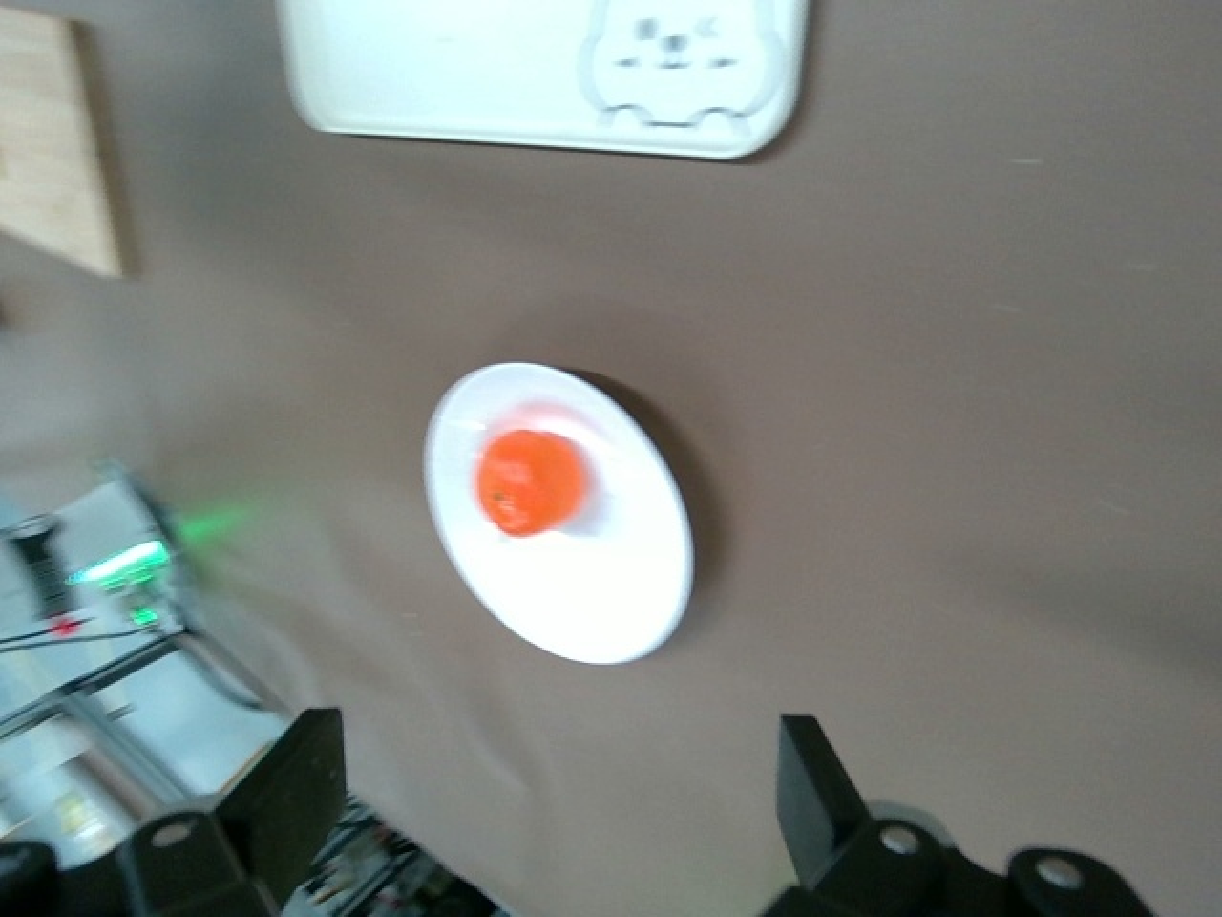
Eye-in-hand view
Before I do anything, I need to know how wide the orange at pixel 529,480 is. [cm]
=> approx. 7.9 cm
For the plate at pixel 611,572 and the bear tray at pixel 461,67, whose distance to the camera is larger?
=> the plate
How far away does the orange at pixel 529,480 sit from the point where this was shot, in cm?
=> approx. 47.7 cm
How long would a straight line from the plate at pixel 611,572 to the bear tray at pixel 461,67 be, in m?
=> approx. 0.346 m
